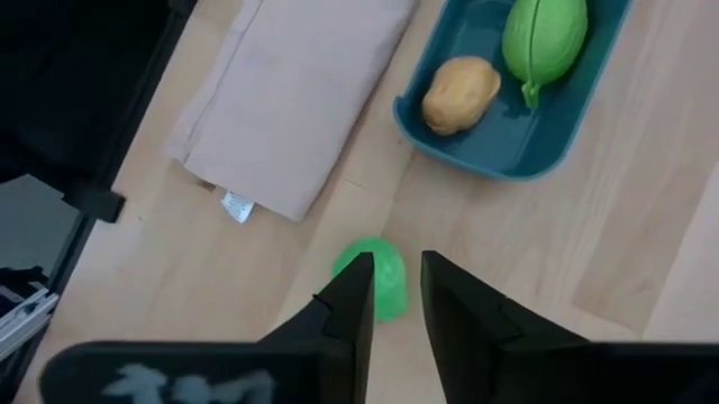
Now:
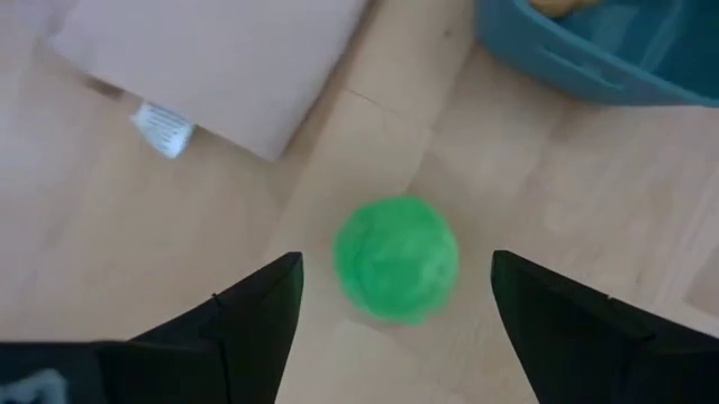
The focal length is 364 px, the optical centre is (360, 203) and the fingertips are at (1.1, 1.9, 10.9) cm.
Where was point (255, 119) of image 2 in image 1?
[288, 198]
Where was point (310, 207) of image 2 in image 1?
[321, 248]
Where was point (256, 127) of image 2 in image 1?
[288, 202]
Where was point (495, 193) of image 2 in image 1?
[435, 235]
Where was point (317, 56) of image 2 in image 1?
[322, 162]
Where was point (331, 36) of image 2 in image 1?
[331, 149]
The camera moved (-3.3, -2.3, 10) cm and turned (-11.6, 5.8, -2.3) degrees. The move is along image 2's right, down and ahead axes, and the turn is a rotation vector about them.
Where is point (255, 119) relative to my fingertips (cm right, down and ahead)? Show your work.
Same point in image 1: (288, 198)
Lens distortion: small
Corrected for the turn = (288, 198) rotated by (11.6, -5.8, 2.3) degrees = (248, 118)
Shift in x = 248 - 255 = -7 px, too small to triangulate
Depth by eye ≈ 14.4 cm
Right of the camera = (x - centre x) * depth / focal length = (255 - 360) * 14.4 / 364 = -4.2 cm
Down from the camera = (y - centre y) * depth / focal length = (119 - 203) * 14.4 / 364 = -3.3 cm
From the fingertips = (right, down, depth) - fingertips = (-4.2, -3.3, 14.4) - (1.1, 1.9, 10.9) = (-5.3, -5.2, 3.5) cm
Between the fingers? no
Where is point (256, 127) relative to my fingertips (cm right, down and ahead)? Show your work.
Same point in image 1: (288, 202)
Lens distortion: small
Corrected for the turn = (288, 202) rotated by (11.6, -5.8, 2.3) degrees = (248, 122)
Shift in x = 248 - 256 = -8 px, too small to triangulate
Depth by eye ≈ 14.5 cm
Right of the camera = (x - centre x) * depth / focal length = (256 - 360) * 14.5 / 364 = -4.1 cm
Down from the camera = (y - centre y) * depth / focal length = (127 - 203) * 14.5 / 364 = -3.0 cm
From the fingertips = (right, down, depth) - fingertips = (-4.1, -3.0, 14.5) - (1.1, 1.9, 10.9) = (-5.2, -4.9, 3.6) cm
Between the fingers? no
